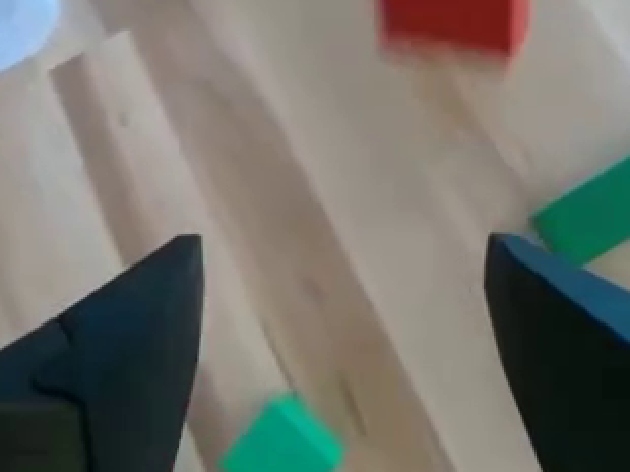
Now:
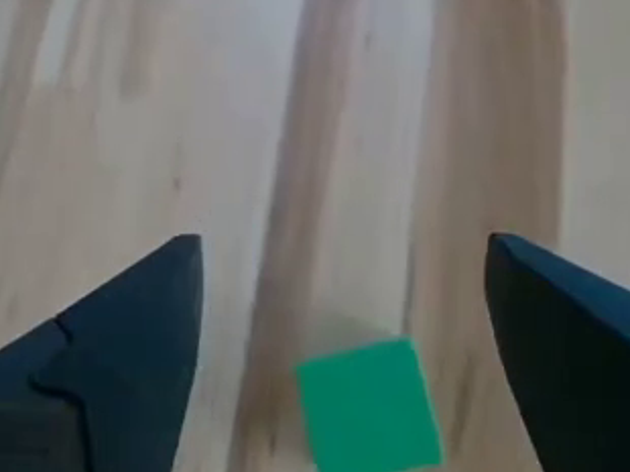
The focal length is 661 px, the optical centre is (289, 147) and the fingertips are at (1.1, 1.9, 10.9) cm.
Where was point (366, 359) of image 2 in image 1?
[274, 411]
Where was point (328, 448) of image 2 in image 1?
out of view
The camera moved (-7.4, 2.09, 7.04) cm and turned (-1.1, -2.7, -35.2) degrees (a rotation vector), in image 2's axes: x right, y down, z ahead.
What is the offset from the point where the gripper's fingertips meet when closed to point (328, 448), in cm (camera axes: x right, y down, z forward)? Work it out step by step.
Same point in image 1: out of view, so can't triangulate
Depth by eye ~ 15.8 cm
Right of the camera = (x - centre x) * depth / focal length = (328 - 289) * 15.8 / 661 = 0.9 cm
Down from the camera = (y - centre y) * depth / focal length = (448 - 147) * 15.8 / 661 = 7.2 cm
Offset = (right, down, depth) - fingertips = (0.9, 7.2, 15.8) - (1.1, 1.9, 10.9) = (-0.2, 5.3, 4.9) cm
Between the fingers? no
